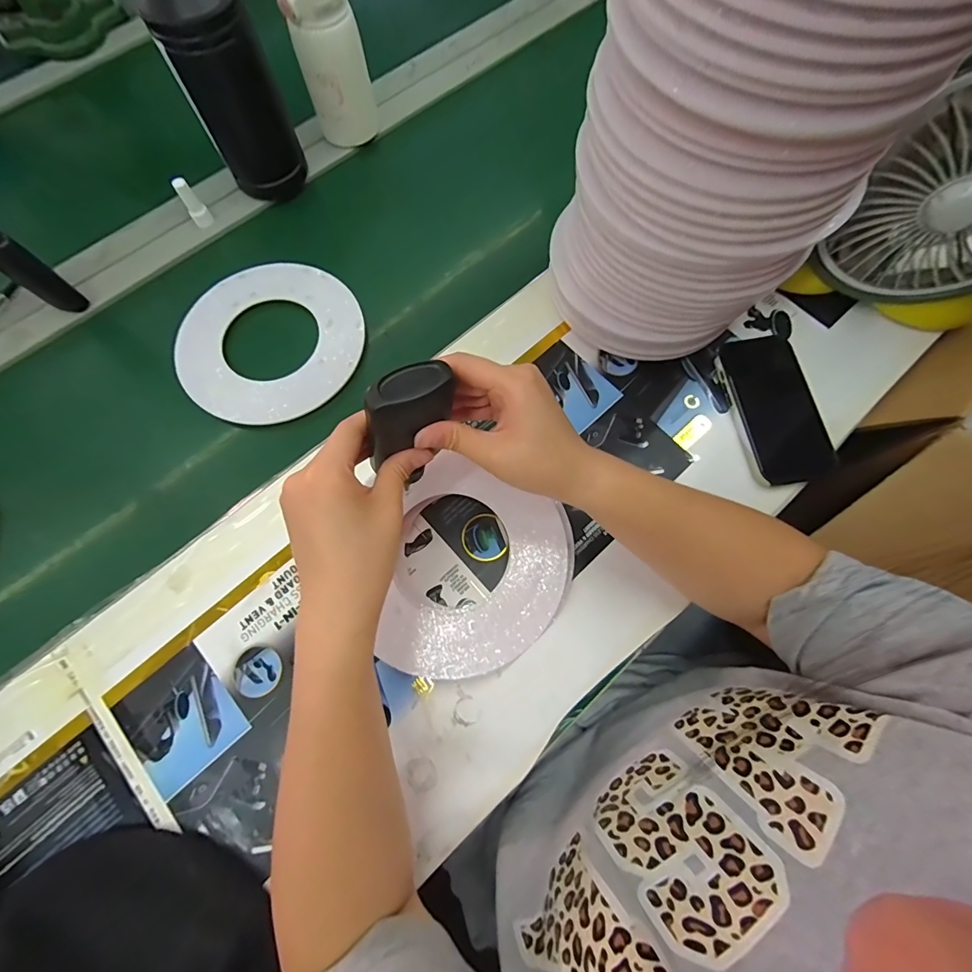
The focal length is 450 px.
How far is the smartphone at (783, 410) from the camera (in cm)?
43.6
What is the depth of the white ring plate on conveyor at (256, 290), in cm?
47.2
